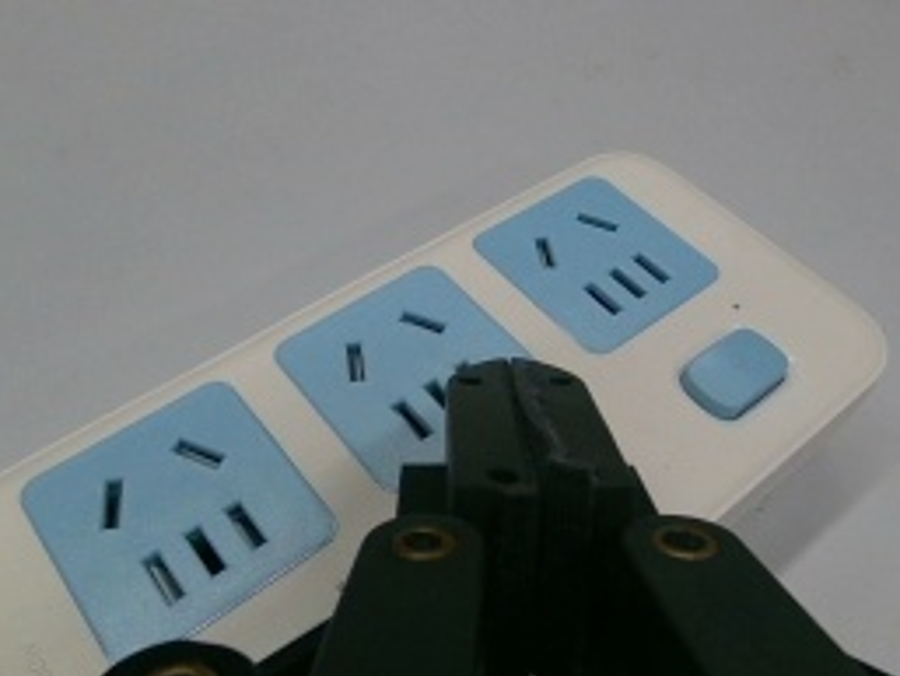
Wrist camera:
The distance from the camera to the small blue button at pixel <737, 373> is 12.4 cm.
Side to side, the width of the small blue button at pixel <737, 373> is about 1.2 cm.
